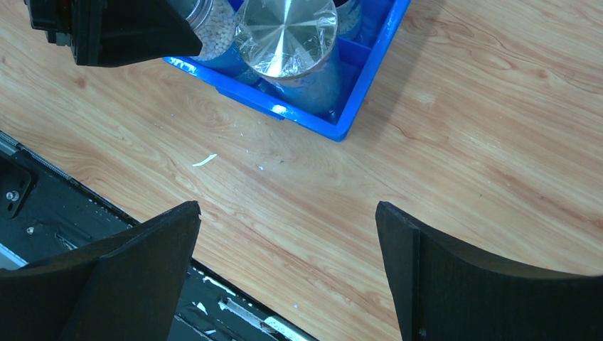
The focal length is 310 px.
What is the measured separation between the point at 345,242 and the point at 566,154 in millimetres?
244

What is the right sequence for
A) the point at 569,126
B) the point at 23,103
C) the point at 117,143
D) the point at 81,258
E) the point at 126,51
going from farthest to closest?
the point at 23,103
the point at 117,143
the point at 569,126
the point at 126,51
the point at 81,258

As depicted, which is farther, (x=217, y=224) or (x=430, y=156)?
(x=217, y=224)

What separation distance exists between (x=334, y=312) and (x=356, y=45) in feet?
0.928

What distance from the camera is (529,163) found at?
1.031 feet

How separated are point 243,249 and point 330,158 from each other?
0.485 feet

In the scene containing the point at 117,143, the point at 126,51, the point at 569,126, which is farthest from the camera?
the point at 117,143

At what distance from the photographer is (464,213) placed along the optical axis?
0.323 meters

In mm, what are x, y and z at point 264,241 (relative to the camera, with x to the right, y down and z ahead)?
(-39, 84, 357)

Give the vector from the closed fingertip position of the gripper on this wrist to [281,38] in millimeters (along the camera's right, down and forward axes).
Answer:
(-5, -104, 47)

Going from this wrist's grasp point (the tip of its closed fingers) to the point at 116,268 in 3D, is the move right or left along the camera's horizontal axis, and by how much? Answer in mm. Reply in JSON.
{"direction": "left", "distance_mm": 43}

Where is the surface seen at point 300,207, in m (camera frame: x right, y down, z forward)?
(0.002, 0.044, 0.352)

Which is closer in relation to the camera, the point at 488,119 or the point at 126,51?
the point at 126,51

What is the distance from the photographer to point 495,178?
319 mm

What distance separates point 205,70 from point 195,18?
0.078 meters

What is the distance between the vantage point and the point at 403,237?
0.111 meters

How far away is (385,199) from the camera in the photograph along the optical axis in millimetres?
337

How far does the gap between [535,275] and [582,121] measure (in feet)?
1.156

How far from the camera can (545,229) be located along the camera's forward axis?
1.016ft

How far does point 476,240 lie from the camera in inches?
12.59

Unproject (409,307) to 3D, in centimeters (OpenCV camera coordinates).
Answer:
(3.9, 4.9, 10.6)

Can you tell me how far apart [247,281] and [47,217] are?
288mm

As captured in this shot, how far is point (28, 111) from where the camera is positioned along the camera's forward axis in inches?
16.46

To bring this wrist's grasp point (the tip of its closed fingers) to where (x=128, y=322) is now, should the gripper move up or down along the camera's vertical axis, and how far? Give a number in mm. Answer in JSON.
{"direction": "down", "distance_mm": 25}

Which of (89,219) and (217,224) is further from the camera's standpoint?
(89,219)

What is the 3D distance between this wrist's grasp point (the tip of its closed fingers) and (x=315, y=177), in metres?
0.203

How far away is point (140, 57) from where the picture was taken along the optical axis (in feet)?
0.667
